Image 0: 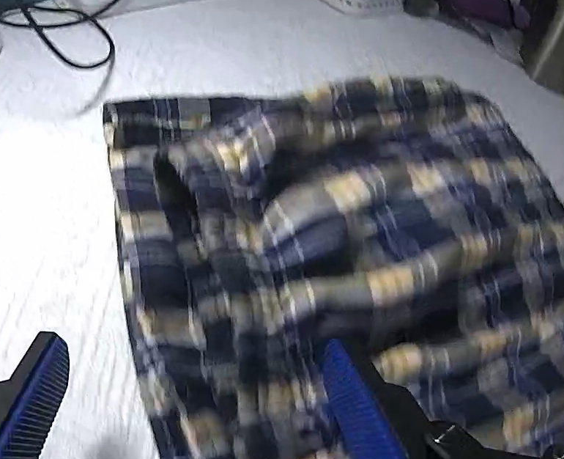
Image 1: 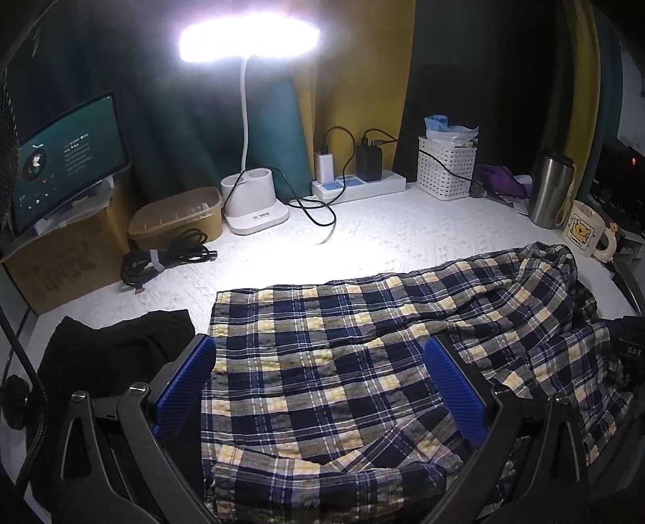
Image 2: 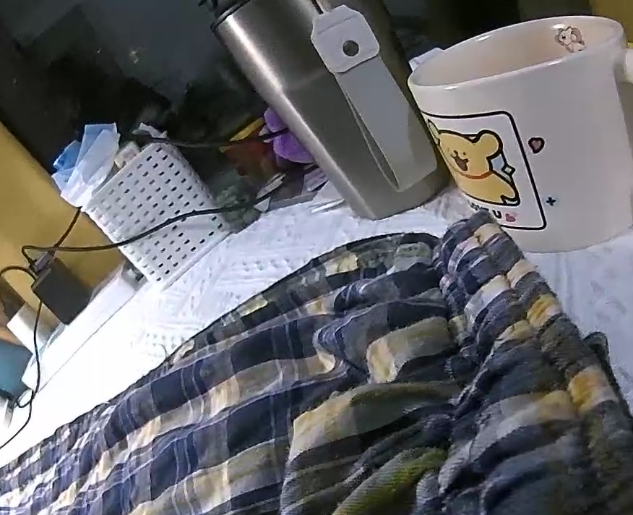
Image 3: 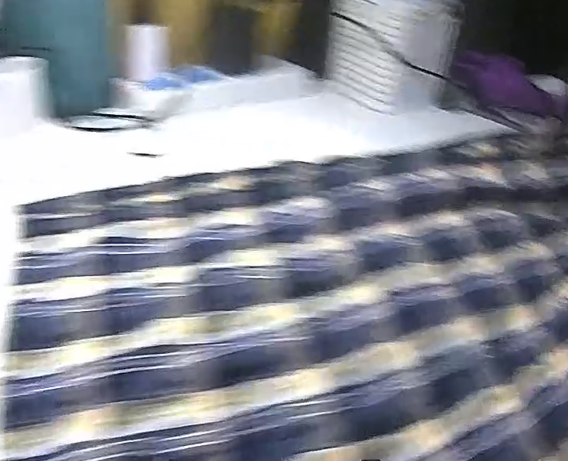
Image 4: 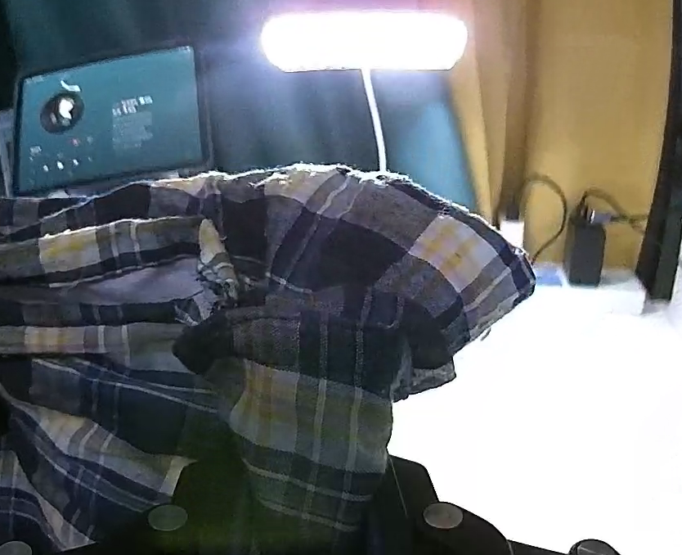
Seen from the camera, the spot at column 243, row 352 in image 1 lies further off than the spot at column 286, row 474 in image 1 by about 9.2 centimeters.
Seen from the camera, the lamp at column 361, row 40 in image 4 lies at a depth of 36.1 centimeters.
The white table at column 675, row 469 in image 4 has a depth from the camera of 29.8 centimeters.
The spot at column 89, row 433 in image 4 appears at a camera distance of 12.4 centimeters.
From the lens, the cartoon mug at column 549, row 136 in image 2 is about 13.9 centimeters away.
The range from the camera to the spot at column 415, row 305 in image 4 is 9.8 centimeters.
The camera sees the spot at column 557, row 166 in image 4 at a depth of 50.0 centimeters.
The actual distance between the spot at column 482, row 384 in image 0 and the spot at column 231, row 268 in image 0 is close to 11.8 centimeters.
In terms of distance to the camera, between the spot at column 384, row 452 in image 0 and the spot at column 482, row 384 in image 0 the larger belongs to the spot at column 482, row 384 in image 0.
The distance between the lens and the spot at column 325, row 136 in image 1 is 42.3 centimeters.
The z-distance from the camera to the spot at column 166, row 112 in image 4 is 52.3 centimeters.
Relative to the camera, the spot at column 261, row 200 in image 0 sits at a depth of 18.0 centimeters.
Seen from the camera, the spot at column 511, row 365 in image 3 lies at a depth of 22.6 centimeters.
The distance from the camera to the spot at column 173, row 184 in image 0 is 18.8 centimeters.
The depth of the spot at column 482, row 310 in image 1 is 22.9 centimeters.
